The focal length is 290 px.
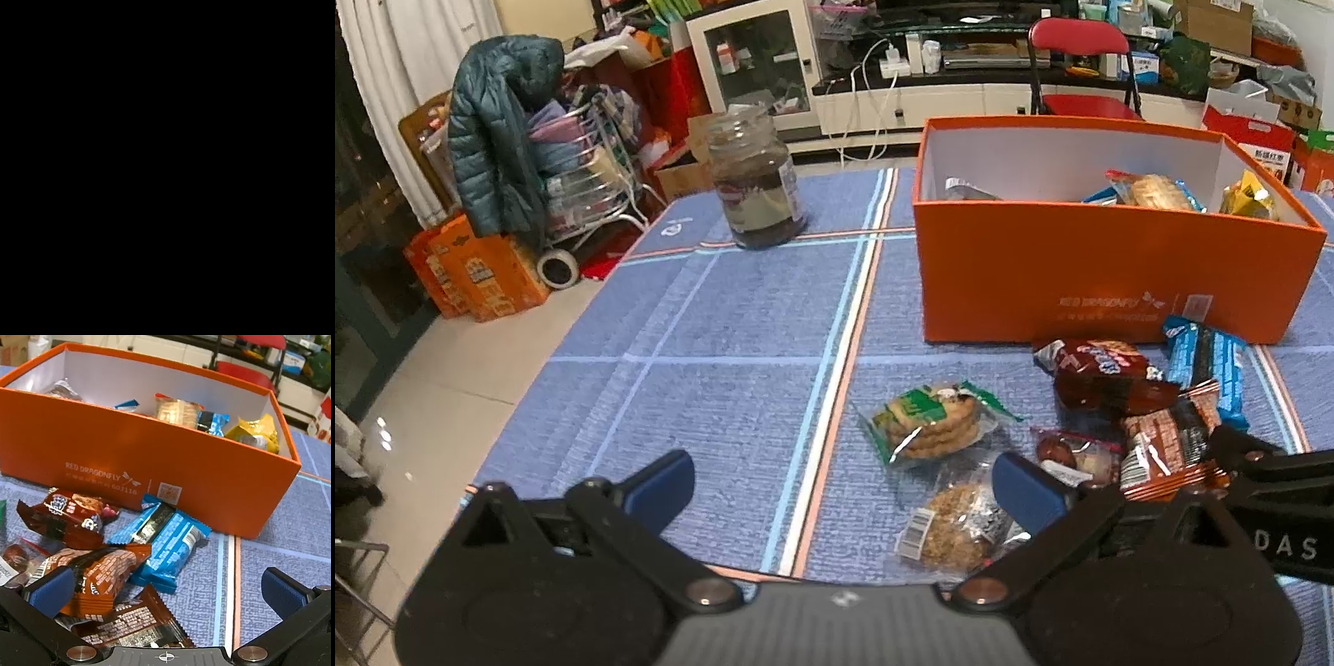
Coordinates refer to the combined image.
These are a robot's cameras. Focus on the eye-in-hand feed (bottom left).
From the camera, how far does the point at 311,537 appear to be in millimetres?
313

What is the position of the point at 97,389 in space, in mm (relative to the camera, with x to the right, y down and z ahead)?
(-94, -152, 370)

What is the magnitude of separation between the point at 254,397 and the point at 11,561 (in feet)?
1.089

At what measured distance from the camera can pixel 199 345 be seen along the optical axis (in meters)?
1.315

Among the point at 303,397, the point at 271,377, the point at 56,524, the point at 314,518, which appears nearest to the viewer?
the point at 56,524

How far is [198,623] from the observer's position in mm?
216

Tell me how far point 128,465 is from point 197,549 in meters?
0.100

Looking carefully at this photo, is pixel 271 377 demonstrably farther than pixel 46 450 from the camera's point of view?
Yes

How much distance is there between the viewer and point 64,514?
0.210 metres

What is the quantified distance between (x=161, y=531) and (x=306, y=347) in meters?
1.508

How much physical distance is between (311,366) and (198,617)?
1496 millimetres

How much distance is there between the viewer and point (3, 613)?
0.241 feet

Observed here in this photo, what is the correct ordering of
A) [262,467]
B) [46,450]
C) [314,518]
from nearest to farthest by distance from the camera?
[262,467]
[46,450]
[314,518]

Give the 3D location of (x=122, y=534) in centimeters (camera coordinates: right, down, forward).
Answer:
(-3.5, 2.7, 23.4)

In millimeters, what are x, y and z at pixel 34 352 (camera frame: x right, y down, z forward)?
(-736, -825, 1359)

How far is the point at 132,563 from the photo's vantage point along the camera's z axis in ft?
0.676

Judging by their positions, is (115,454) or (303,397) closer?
(115,454)

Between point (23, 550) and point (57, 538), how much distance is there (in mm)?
36

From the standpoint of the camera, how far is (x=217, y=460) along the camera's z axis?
23.0 cm

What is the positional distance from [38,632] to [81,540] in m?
0.148

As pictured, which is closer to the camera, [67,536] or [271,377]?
[67,536]

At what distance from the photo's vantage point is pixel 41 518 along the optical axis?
0.670 feet

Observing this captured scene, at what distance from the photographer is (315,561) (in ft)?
0.943
